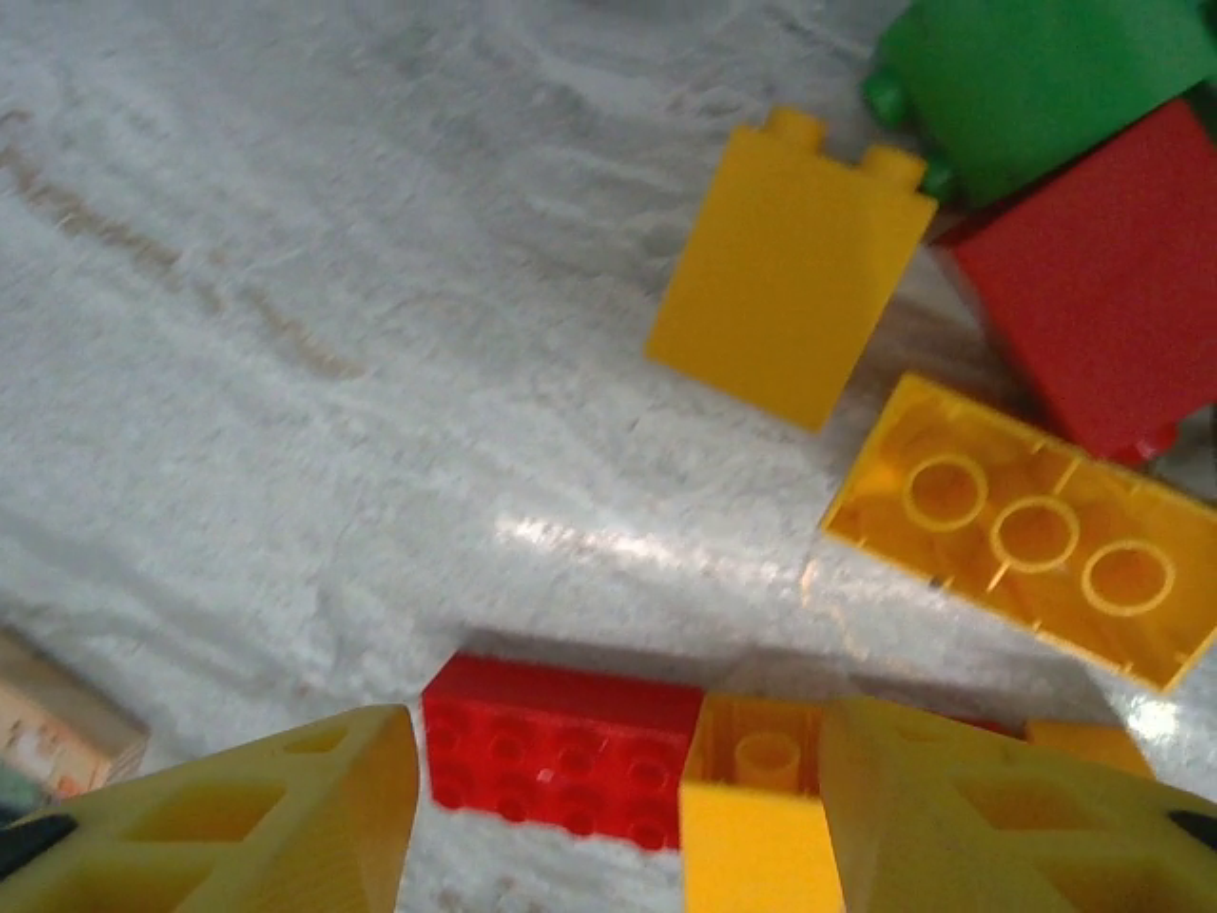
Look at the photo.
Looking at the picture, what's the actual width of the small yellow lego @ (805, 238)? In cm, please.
3.1 centimetres.

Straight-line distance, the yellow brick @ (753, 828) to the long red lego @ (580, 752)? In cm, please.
4.1 centimetres.

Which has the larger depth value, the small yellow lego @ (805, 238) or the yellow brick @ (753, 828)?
The yellow brick.

